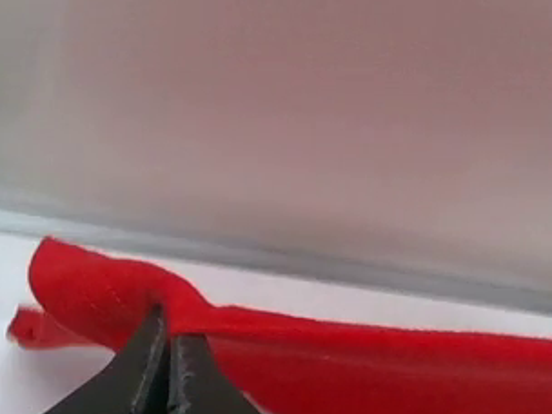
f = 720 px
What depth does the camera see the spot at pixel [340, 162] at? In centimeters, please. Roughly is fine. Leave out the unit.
63
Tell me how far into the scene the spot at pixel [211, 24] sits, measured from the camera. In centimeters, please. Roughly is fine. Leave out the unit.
50
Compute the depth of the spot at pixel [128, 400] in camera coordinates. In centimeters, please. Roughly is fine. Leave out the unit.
9
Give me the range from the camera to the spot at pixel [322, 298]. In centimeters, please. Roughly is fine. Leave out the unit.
72
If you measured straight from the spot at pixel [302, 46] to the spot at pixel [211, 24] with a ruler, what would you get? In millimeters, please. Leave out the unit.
68
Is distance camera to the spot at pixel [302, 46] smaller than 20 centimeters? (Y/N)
N
